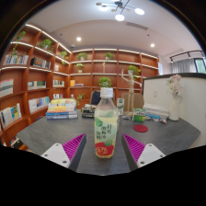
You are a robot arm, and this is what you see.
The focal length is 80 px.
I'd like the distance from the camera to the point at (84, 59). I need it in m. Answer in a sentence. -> It's roughly 2.32 m from the lens.
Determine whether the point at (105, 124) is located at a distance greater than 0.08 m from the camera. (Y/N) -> Y
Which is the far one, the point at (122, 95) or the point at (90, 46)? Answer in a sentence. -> That would be the point at (90, 46).
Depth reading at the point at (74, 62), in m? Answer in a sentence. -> That's 2.32 m.
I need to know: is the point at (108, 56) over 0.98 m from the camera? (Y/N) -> Y
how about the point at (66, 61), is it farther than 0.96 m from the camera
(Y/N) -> Y
